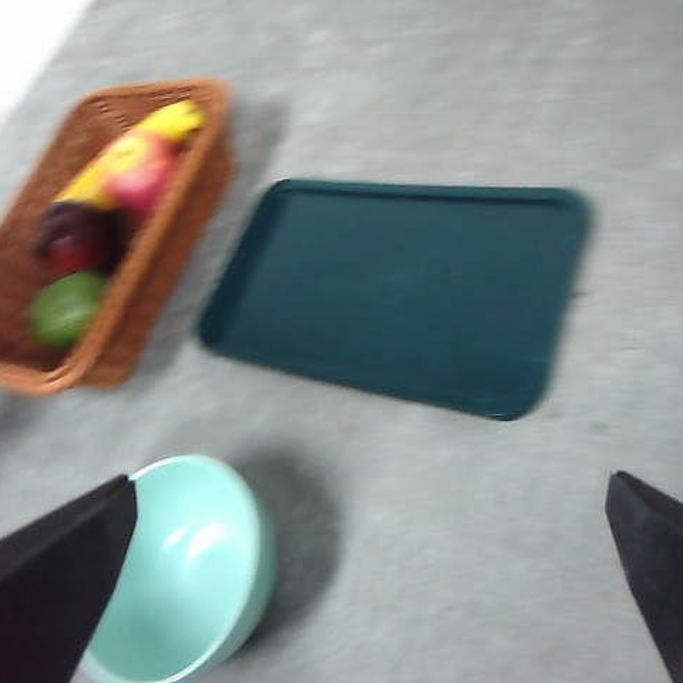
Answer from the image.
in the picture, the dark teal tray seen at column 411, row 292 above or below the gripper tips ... above
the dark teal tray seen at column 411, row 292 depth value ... 17.1 in
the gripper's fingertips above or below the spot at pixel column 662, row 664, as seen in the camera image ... above
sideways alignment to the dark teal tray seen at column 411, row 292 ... 1.1 in to the right
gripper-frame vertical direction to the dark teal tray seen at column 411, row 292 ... down
